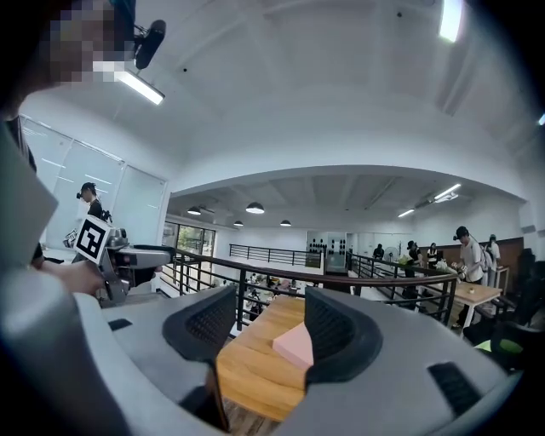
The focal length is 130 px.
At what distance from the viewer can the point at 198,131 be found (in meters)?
2.301

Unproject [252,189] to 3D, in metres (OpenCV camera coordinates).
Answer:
(-0.826, -1.431, 5.231)

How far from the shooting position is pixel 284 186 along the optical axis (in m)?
4.870

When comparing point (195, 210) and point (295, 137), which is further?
point (195, 210)

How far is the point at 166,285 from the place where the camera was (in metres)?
2.077

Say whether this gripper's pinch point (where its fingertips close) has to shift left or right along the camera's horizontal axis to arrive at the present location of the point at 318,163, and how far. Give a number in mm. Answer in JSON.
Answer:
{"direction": "right", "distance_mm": 514}

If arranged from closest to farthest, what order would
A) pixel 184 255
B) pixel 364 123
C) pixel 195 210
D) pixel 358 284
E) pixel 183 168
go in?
pixel 358 284 → pixel 364 123 → pixel 184 255 → pixel 183 168 → pixel 195 210

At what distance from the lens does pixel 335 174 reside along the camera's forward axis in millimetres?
1376

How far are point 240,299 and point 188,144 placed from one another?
3475mm

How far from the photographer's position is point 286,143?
1.517m

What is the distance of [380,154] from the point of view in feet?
3.484

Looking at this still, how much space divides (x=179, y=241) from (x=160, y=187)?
178.97 inches

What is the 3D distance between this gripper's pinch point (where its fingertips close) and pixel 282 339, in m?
0.636

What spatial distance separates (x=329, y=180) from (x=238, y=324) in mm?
4564

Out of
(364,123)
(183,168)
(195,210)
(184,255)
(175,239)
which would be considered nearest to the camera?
(364,123)

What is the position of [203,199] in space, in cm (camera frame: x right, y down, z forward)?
(-334.5, -118.0, 581.9)

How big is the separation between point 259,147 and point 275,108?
91.3 centimetres

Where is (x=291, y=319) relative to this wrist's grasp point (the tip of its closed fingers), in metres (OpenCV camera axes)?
(0.139, 0.603, 0.650)

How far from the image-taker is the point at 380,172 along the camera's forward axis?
3.767ft

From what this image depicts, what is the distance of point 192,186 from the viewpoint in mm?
2090

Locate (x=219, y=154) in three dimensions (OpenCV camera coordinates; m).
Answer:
(-0.921, -1.205, 1.989)

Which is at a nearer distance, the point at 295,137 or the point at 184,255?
the point at 295,137

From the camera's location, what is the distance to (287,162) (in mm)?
1447

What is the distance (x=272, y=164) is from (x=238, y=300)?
1735mm

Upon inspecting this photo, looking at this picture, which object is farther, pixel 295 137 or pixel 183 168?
pixel 183 168

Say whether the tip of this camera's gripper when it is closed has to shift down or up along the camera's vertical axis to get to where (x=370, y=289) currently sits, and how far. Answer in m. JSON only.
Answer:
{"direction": "down", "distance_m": 1.984}

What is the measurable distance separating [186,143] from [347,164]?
3383 mm
